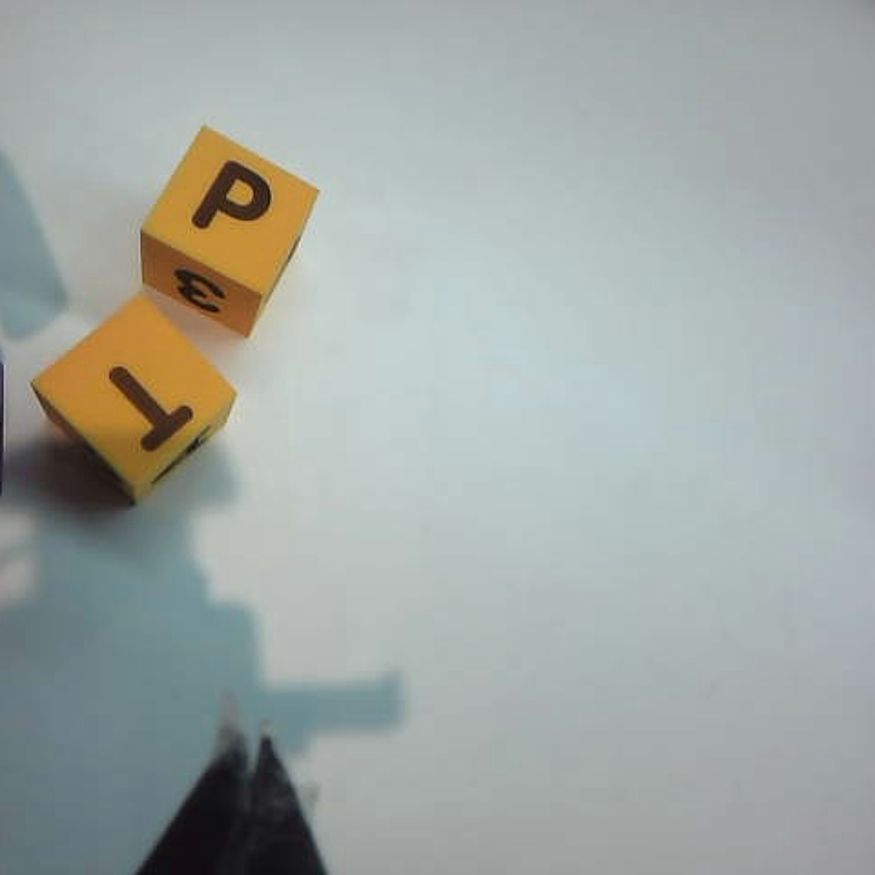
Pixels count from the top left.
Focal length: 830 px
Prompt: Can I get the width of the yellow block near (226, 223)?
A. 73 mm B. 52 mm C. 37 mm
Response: B

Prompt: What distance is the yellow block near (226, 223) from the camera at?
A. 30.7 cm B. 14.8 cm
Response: A

